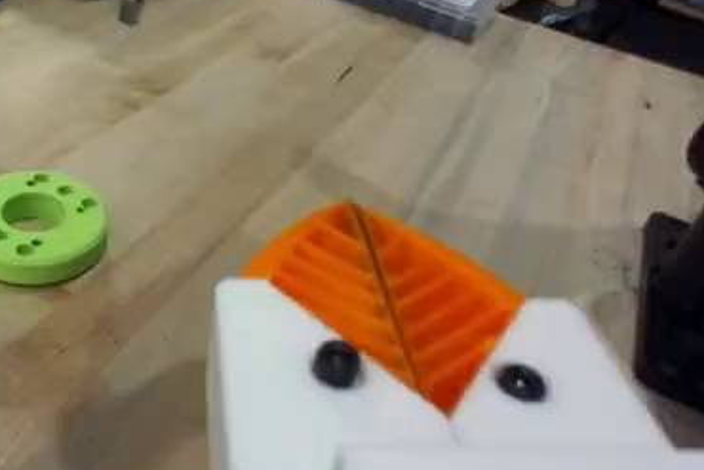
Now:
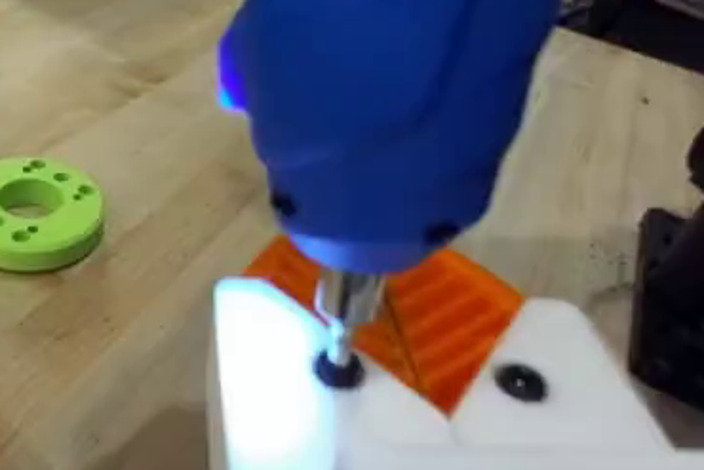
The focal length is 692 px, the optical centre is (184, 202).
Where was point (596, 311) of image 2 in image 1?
[599, 314]
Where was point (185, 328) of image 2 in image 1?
[189, 338]
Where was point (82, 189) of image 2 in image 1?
[85, 202]
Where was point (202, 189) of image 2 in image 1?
[205, 199]
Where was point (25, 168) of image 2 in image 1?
[29, 182]
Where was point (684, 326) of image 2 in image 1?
[688, 330]
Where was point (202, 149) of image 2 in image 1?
[204, 160]
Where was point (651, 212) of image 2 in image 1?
[655, 216]
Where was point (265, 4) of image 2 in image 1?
moved
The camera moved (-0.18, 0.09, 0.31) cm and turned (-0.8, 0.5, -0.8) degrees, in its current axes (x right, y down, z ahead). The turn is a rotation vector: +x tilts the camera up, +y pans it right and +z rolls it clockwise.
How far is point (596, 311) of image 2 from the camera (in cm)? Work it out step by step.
Match in image 1: (599, 314)
Lens distortion: small
Without the rotation = (599, 314) rotated by (0.8, -0.5, 0.8) degrees = (588, 309)
Disparity in x = 588 − 596 = -8 px, too small to triangulate
Depth ≈ 44.2 cm
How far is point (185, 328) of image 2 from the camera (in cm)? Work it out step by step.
Match in image 1: (189, 338)
Lens distortion: small
Without the rotation = (189, 338) rotated by (0.8, -0.5, 0.8) degrees = (181, 328)
Disparity in x = 181 − 185 = -4 px, too small to triangulate
Depth ≈ 37.3 cm
